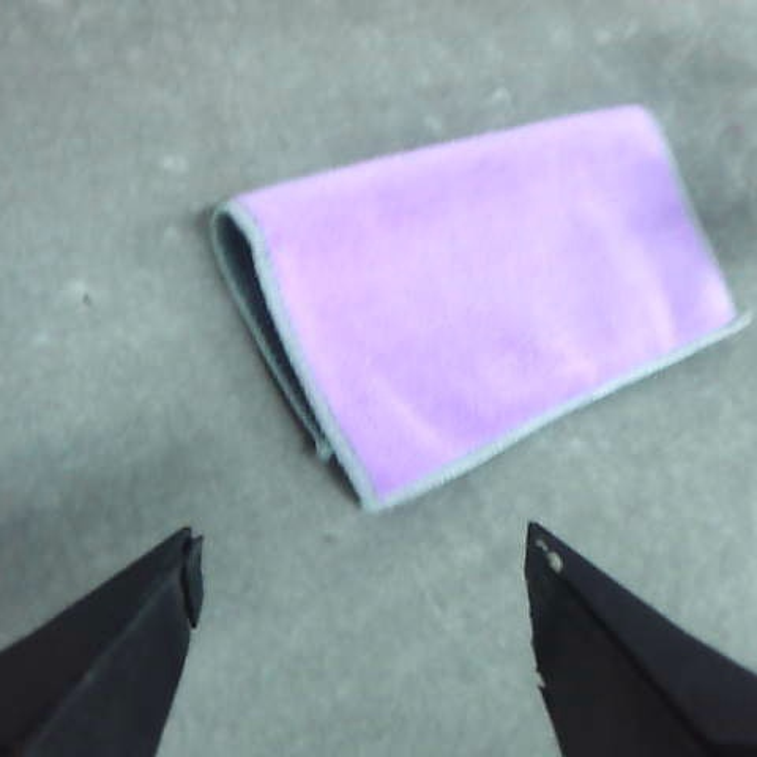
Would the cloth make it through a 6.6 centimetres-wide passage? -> no
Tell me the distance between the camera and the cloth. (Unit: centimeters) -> 31.3
